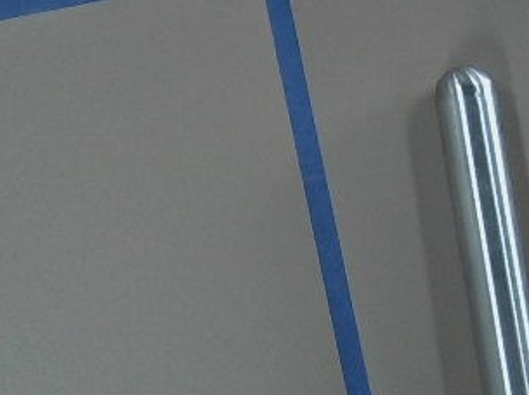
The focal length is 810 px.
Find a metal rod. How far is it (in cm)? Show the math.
Pixel: (474, 148)
Opposite edges: (468, 288), (525, 279)
Span in pixels = sqrt((525 - 468)^2 + (288 - 279)^2) = 58 px
True span ≈ 2.3 cm
Depth = focal length * true span / span in pixels = 810 * 2.3 / 58 = 32.1 cm
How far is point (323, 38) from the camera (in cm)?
33.2
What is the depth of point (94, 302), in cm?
33.2
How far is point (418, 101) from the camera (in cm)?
33.5
